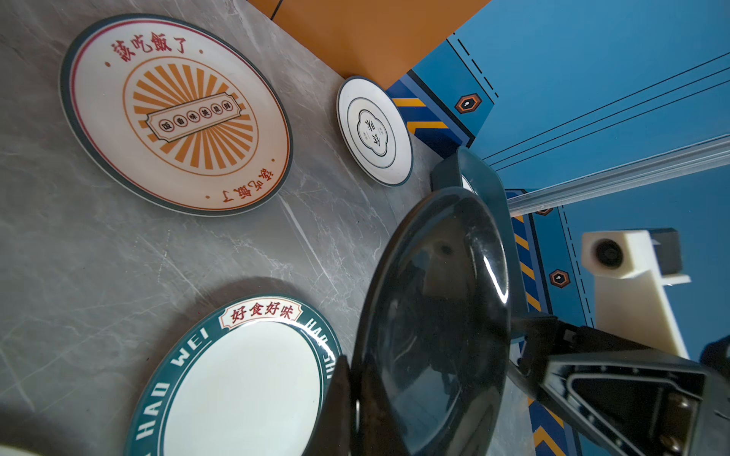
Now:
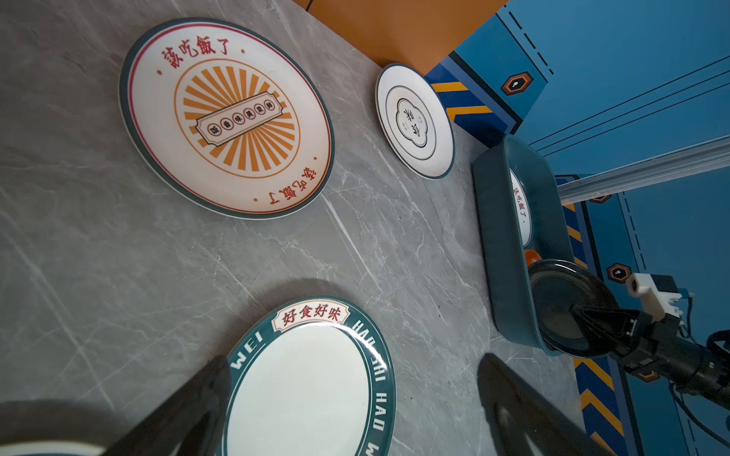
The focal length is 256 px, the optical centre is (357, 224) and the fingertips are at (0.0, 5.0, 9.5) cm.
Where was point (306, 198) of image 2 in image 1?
[262, 198]
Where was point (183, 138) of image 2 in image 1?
[130, 131]
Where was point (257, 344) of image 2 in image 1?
[203, 340]
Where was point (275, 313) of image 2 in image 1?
[223, 310]
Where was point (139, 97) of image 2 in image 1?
[83, 86]
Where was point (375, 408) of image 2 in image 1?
[325, 404]
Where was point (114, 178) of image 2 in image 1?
[49, 167]
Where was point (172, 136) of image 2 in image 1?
[119, 128]
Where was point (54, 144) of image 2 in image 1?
out of view
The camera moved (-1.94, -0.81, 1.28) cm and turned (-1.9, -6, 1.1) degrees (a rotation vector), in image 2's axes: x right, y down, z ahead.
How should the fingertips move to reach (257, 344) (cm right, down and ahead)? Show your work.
Match in image 1: (203, 340)
Lens distortion: small
Corrected for the turn = (203, 340) rotated by (1.9, 6, -1.1) degrees = (241, 327)
Disparity in y = 327 - 344 = -17 px
Pixels from centre = 327 - 224 = 103 px
Depth = (focal length × move down - pixels from centre × move ahead) / disparity = (256 × (-0.81) - 103 × 1.28) / (-17) = (-207.36 - 131.84) / (-17) = -339.2 / (-17) = 20.0 cm
Right of the camera ≈ -7.7 cm
Down from the camera ≈ 8.7 cm
From the fingertips = (right, down, depth) - fingertips = (-7.7, 8.7, 20.0) - (0.0, 5.0, 9.5) = (-7.7, 3.7, 10.5) cm
Between the fingers? no
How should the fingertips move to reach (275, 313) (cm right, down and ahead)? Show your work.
Match in image 1: (223, 310)
Lens distortion: small
Corrected for the turn = (223, 310) rotated by (1.9, 6, -1.1) degrees = (258, 299)
Disparity in x = 258 - 275 = -17 px
Pixels from centre = 258 - 357 = -99 px
Depth = (focal length × move right - pixels from centre × move ahead) / disparity = (256 × (-1.94) - (-99) × 1.28) / (-17) = (-496.64 - (-126.72)) / (-17) = -369.92 / (-17) = 21.8 cm
Right of the camera ≈ -6.9 cm
Down from the camera ≈ 7.2 cm
From the fingertips = (right, down, depth) - fingertips = (-6.9, 7.2, 21.8) - (0.0, 5.0, 9.5) = (-6.9, 2.2, 12.3) cm
Between the fingers? no
